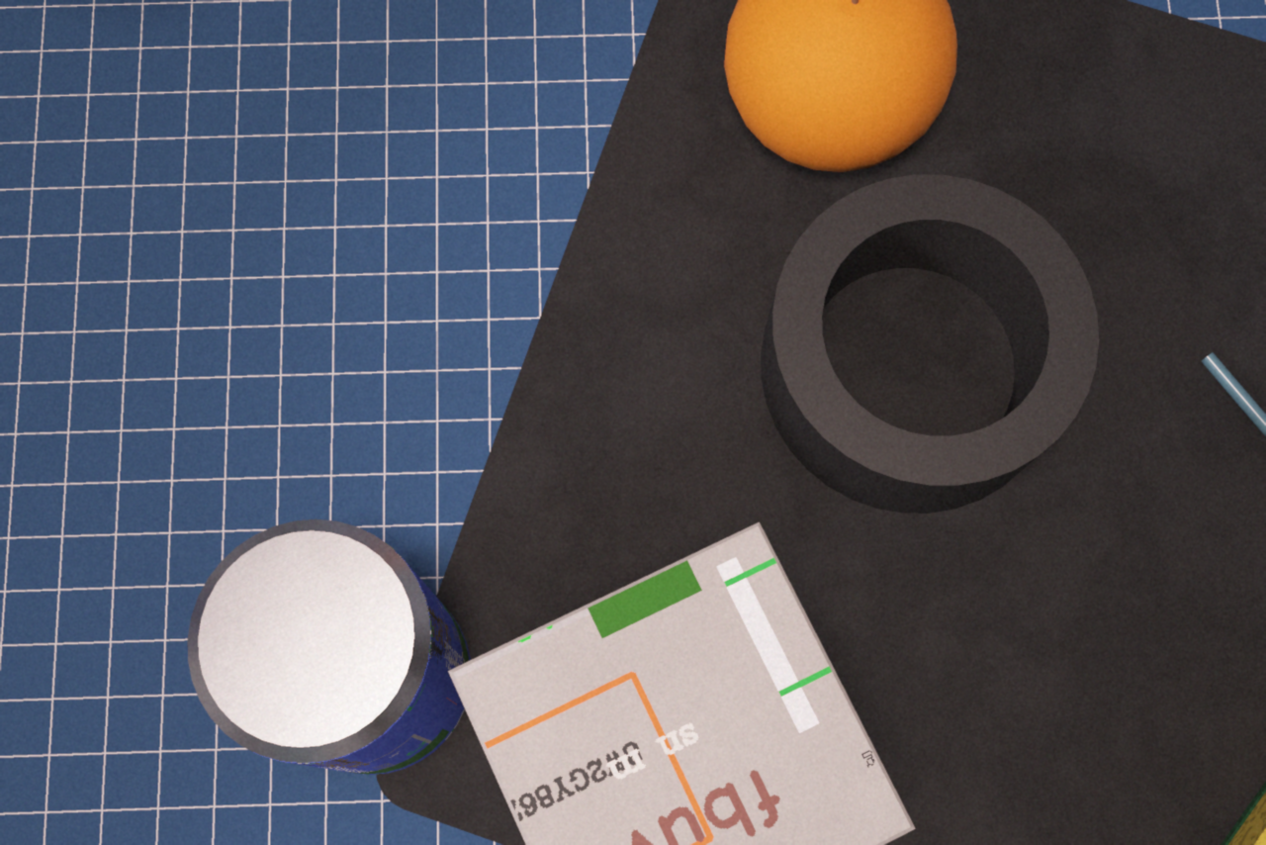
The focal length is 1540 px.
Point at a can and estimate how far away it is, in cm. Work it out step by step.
Pixel: (325, 651)
Endpoints: (311, 766), (348, 525)
Apparent span = √((348 - 311)² + (766 - 525)²) = 244 px
Actual span ≈ 6.5 cm
Distance from the camera = focal length · actual span / apparent span = 1540 · 6.5 / 244 = 41.0 cm
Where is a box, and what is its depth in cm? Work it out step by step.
Pixel: (681, 716)
Endpoints: (519, 828), (836, 675)
Apparent span = √((836 - 519)² + (828 - 675)²) = 352 px
Actual span ≈ 7.3 cm
Distance from the camera = focal length · actual span / apparent span = 1540 · 7.3 / 352 = 31.9 cm
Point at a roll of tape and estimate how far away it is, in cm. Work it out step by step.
Pixel: (968, 253)
Endpoints: (793, 454), (1051, 228)
Apparent span = √((1051 - 793)² + (454 - 228)²) = 343 px
Actual span ≈ 11.7 cm
Distance from the camera = focal length · actual span / apparent span = 1540 · 11.7 / 343 = 52.5 cm
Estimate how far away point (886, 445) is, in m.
0.51
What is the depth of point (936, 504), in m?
0.53
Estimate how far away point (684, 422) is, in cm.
55.6
